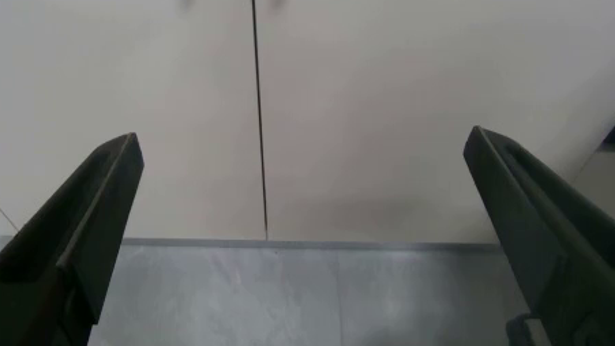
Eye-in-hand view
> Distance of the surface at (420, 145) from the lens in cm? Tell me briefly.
It's 55.9 cm away.
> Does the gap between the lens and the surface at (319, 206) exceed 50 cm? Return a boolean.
true
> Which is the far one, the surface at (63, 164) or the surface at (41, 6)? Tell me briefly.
The surface at (63, 164) is deeper.
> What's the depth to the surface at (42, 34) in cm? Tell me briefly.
That's 41.4 cm.
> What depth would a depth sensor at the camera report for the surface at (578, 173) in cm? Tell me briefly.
Maybe 61.8 cm.
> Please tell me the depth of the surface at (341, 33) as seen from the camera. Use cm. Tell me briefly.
The camera is 42.8 cm from the surface at (341, 33).
